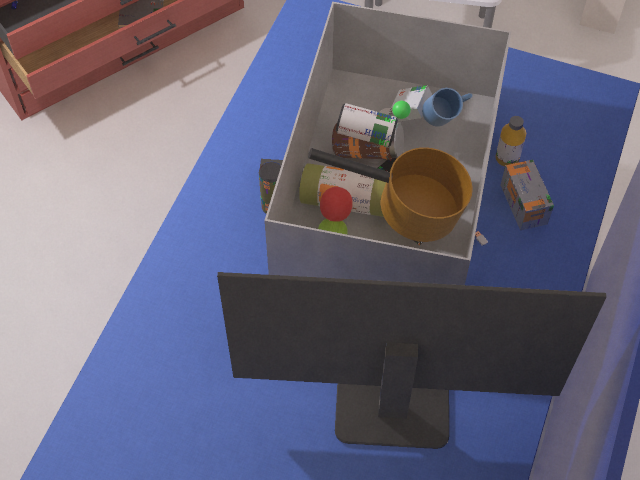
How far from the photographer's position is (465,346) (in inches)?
70.85

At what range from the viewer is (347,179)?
220.8 centimetres

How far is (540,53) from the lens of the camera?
3.687 m

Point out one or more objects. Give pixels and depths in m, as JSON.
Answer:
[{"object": "mug", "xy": [443, 106], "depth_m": 2.312}]

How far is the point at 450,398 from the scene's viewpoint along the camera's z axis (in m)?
2.048

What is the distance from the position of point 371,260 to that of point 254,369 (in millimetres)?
318

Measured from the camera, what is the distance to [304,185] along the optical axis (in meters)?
2.223

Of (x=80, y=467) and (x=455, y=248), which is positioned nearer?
(x=80, y=467)

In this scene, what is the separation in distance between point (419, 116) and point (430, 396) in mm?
636

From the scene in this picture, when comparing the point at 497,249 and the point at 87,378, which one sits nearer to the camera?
the point at 87,378

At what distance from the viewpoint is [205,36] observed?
3.727m

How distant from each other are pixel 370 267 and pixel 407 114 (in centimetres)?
40.2

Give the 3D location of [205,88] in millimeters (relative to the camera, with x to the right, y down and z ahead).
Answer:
(-395, -523, 3596)

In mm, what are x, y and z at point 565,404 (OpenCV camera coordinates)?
(601, 403, 2553)

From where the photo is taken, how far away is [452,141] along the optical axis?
238.5cm

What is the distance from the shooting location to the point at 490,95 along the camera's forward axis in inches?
96.59

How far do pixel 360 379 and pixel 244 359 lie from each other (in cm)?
22.1

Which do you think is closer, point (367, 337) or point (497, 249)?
point (367, 337)
